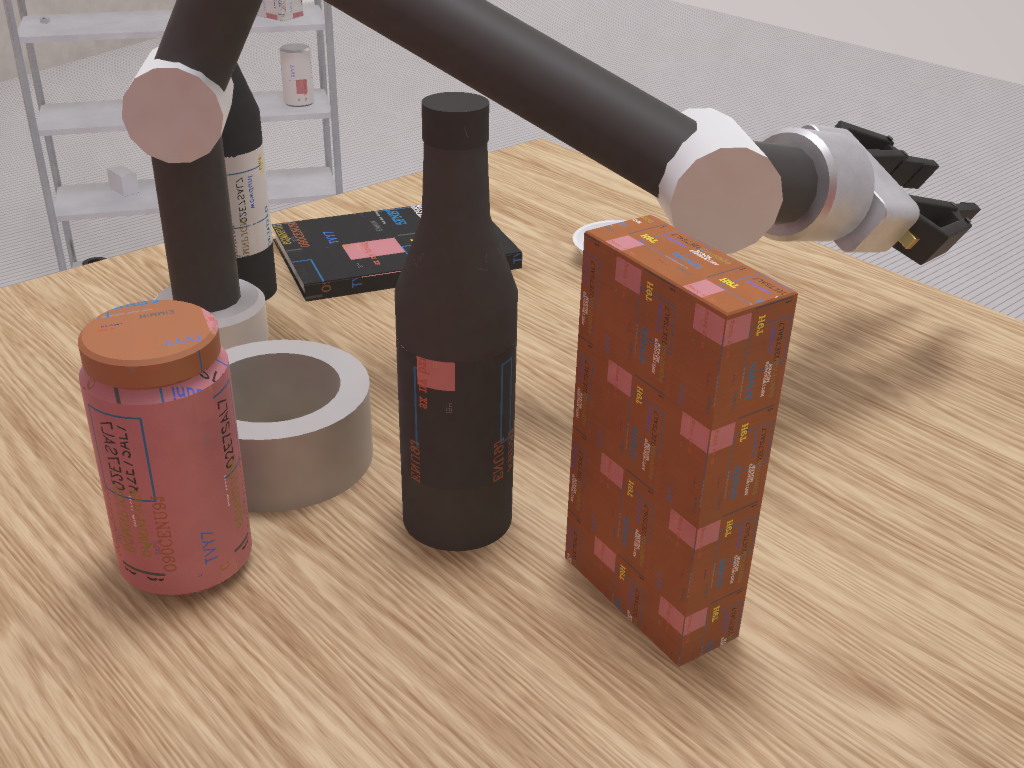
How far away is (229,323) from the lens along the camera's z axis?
72.6 centimetres

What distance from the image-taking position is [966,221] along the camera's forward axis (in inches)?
28.14

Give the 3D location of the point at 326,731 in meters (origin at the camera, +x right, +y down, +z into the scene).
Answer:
(-0.080, 0.150, 0.479)

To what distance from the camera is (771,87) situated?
15.113ft

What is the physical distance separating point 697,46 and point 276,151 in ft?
7.48

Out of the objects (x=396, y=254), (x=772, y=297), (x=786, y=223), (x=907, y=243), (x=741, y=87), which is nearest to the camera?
(x=772, y=297)

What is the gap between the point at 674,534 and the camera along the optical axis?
1.601ft

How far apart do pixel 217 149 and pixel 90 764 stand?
0.38 metres

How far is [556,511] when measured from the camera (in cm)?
61.4

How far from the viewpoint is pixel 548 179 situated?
105.1cm

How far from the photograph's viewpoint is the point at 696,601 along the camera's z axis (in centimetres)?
49.7

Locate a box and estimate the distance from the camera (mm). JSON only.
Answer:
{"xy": [672, 428], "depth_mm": 468}

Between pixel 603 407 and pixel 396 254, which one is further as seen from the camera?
pixel 396 254

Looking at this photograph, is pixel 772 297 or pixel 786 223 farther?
pixel 786 223

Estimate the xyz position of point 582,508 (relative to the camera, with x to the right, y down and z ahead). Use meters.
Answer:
(0.035, 0.062, 0.550)

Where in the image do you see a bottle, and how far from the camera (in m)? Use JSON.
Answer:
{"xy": [456, 341], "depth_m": 0.518}

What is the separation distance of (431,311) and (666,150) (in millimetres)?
154

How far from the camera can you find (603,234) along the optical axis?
0.48 m

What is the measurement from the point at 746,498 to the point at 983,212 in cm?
335.0
